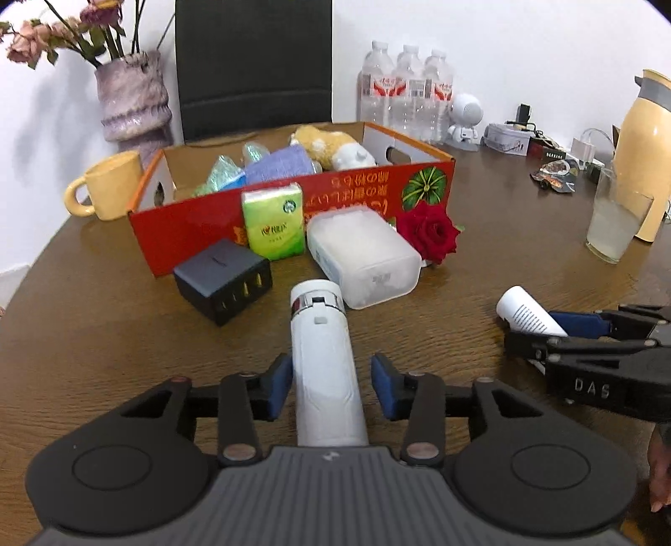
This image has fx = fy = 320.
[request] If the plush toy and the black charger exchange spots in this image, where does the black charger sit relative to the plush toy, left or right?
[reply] Right
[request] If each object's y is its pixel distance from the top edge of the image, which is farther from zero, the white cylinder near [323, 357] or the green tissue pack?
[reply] The white cylinder
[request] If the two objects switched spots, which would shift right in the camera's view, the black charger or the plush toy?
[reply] The black charger
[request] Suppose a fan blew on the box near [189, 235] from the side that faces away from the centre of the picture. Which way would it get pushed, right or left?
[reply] Right
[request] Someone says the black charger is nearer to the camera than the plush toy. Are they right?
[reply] Yes
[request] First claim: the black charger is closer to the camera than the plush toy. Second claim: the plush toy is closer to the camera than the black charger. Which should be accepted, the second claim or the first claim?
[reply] The first claim
